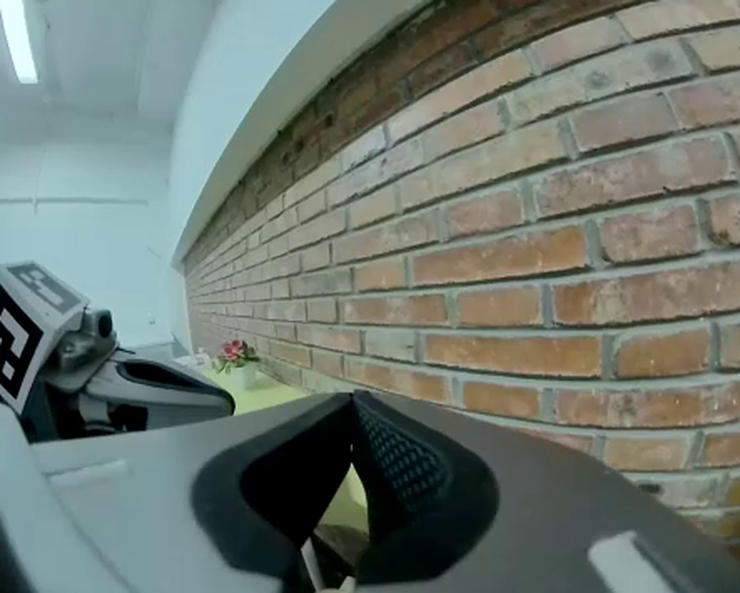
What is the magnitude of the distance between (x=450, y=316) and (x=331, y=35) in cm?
49.0

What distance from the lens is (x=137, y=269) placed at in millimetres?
1975

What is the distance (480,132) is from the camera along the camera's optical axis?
0.896ft

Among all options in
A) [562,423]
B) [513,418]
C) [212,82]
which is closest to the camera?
[562,423]

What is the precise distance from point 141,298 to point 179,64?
2.271 metres

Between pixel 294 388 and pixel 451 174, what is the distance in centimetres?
63.7

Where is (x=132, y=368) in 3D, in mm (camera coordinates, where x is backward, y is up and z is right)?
(-151, -62, -185)

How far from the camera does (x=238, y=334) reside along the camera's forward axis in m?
1.005

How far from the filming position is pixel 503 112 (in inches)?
9.73

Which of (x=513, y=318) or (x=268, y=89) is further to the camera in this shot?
(x=268, y=89)

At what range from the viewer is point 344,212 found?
0.466m

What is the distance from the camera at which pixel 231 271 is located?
99.4 cm

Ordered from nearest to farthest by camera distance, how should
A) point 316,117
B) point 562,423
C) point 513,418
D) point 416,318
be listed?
point 562,423
point 513,418
point 416,318
point 316,117

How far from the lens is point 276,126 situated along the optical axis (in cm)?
52.5

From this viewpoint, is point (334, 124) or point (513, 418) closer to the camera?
point (513, 418)

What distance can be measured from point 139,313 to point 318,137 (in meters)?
2.680

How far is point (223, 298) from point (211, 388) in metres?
1.128

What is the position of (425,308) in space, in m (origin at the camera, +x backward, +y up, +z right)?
(-0.368, -0.018, 0.081)

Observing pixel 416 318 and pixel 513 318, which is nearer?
pixel 513 318

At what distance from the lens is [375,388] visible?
459 millimetres

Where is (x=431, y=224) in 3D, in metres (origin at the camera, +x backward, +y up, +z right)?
(-0.343, 0.101, 0.088)

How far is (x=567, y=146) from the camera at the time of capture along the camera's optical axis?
0.210 metres

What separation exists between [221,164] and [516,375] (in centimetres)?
88.6
